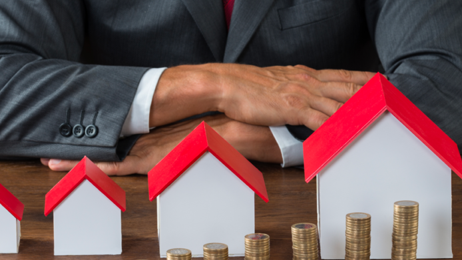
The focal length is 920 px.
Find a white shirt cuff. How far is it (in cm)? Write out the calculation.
Location: (142, 104)
Endpoints: (130, 135), (156, 68)
Span in the image = sqrt((156 - 130)**2 + (135 - 68)**2) = 72 px
True span ~ 9.2 cm
Distance from the camera = focal length * true span / span in the image = 920 * 9.2 / 72 = 117.6 cm
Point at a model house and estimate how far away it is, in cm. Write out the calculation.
Location: (381, 170)
Endpoints: (355, 94), (419, 258)
Span in the image = sqrt((419 - 355)**2 + (258 - 94)**2) = 176 px
True span ~ 15.9 cm
Distance from the camera = focal length * true span / span in the image = 920 * 15.9 / 176 = 83.1 cm
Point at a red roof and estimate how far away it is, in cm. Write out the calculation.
Location: (365, 117)
Endpoints: (304, 143), (453, 139)
Span in the image = sqrt((453 - 304)**2 + (143 - 139)**2) = 149 px
True span ~ 13.7 cm
Distance from the camera = focal length * true span / span in the image = 920 * 13.7 / 149 = 84.6 cm
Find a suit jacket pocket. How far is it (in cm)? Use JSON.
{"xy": [317, 9], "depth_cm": 140.3}
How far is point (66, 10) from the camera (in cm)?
139.7
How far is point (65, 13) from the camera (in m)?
1.394
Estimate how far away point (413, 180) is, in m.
0.832
